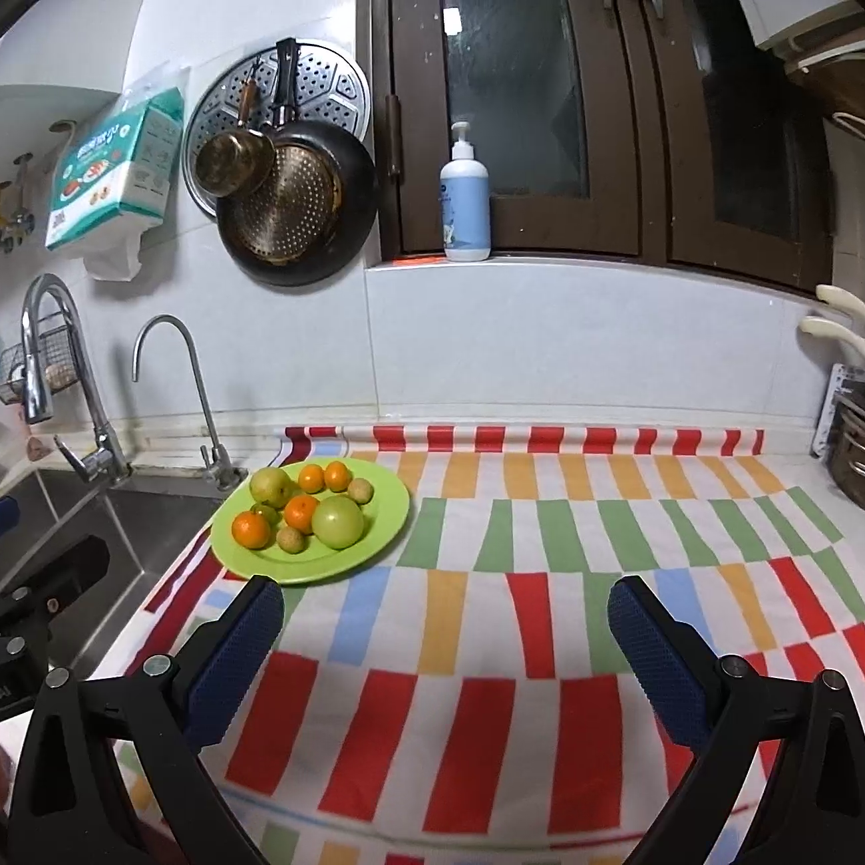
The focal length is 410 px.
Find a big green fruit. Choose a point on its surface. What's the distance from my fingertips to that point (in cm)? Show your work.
Where the fingertips would meet: pixel (449, 570), depth ≈ 12.9 cm
Big green fruit: pixel (338, 523), depth ≈ 36.4 cm
Forward = object depth - fingertip depth = 36.4 - 12.9 = 23.5 cm
Right of the fingertips ≈ -10.0 cm
Down from the fingertips ≈ 2.4 cm
Total distance = sqrt(forward^2 + right^2 + down^2) = sqrt(23.5^2 + (-10.0)^2 + 2.4^2) = 25.7 cm
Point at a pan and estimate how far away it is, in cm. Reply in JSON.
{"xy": [305, 223], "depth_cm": 40.6}
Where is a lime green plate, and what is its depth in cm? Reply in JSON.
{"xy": [386, 512], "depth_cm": 41.8}
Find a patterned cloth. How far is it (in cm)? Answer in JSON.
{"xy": [448, 700], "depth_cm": 24.3}
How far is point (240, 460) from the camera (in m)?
0.57
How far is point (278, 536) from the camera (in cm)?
37.2
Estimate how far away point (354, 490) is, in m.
0.44
